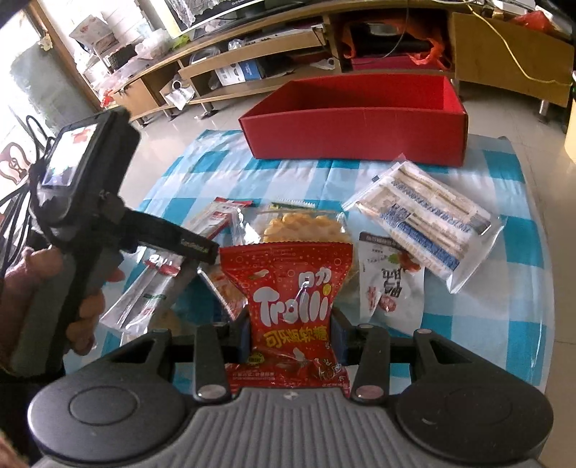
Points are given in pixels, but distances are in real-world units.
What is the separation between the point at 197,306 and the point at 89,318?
127 mm

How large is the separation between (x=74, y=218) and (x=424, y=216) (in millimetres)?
269

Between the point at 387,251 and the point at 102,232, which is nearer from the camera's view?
the point at 102,232

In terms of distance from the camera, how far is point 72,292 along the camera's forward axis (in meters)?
0.13

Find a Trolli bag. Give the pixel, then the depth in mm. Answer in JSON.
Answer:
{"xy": [292, 310], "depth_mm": 123}

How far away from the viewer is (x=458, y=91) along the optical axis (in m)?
0.70

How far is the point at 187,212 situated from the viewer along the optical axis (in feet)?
1.18

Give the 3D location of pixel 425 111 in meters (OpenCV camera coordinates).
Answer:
(0.141, -0.145, 0.227)

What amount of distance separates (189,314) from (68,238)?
16.8 cm

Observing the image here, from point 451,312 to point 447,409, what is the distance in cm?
17.8

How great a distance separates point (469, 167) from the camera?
0.26 meters

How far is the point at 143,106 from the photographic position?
1308 millimetres

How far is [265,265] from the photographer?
131 millimetres

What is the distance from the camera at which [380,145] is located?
11.18 inches

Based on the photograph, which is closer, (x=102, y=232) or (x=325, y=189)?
(x=102, y=232)

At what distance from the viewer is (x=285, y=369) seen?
0.11 metres

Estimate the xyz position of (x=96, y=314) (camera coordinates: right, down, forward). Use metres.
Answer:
(-0.142, 0.047, 0.156)

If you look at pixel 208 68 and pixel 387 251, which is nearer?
pixel 387 251
